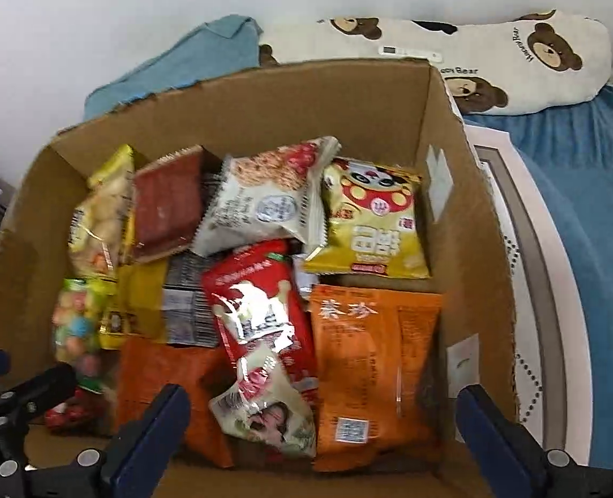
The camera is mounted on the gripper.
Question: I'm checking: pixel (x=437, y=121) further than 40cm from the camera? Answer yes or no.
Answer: No

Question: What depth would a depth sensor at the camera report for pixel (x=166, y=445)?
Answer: Around 8.0cm.

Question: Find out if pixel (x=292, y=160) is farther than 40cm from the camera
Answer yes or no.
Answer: No

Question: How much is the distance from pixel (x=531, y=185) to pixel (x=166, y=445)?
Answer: It's about 32.4cm.

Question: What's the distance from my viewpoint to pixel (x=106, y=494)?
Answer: Approximately 5.0cm.

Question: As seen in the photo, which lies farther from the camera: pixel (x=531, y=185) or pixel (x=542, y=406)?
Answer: My answer is pixel (x=531, y=185).

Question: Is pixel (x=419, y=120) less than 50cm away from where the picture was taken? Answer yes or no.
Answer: Yes

